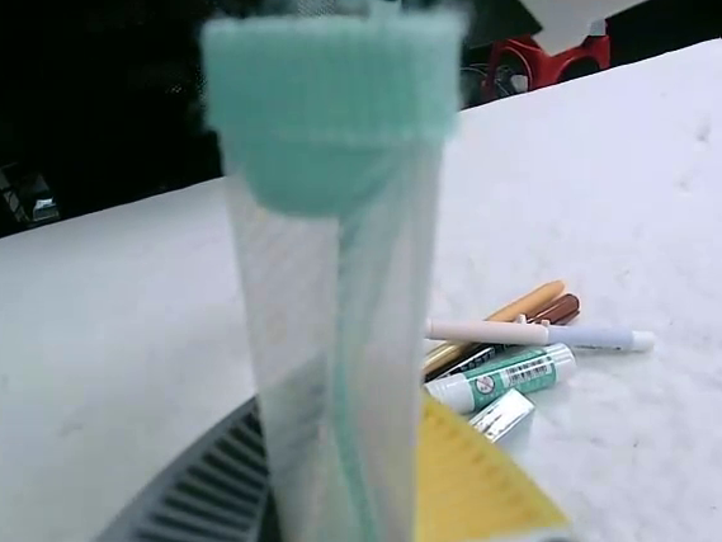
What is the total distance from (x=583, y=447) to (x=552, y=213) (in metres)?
0.193

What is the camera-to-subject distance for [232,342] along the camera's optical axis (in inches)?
13.44

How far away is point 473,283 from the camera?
368 millimetres

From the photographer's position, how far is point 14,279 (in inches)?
15.50

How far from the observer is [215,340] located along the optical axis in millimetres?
343

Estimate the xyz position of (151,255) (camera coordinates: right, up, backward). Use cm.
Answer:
(-14.8, 1.1, -40.7)

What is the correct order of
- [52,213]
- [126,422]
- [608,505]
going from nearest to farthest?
[608,505] → [126,422] → [52,213]

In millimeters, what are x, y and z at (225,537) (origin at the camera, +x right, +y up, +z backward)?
(-26, -51, -112)

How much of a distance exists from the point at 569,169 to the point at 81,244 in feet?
1.242

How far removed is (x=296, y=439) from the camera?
0.128 metres

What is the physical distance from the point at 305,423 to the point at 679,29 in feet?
5.447

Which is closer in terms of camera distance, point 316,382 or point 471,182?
point 316,382

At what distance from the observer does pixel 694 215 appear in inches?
16.04

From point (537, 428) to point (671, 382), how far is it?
3.14 inches

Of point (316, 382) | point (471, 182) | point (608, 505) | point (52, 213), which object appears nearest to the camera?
point (316, 382)

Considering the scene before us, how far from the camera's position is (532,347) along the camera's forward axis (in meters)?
0.327

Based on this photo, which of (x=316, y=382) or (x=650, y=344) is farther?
(x=650, y=344)

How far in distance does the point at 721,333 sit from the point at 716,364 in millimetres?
26

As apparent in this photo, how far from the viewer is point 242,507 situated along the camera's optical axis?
0.119m

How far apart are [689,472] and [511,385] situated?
0.087 meters

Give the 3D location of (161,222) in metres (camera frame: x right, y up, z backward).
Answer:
(-0.150, 0.036, -0.435)

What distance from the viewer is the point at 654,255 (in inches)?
14.89

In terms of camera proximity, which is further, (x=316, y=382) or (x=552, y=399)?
(x=552, y=399)
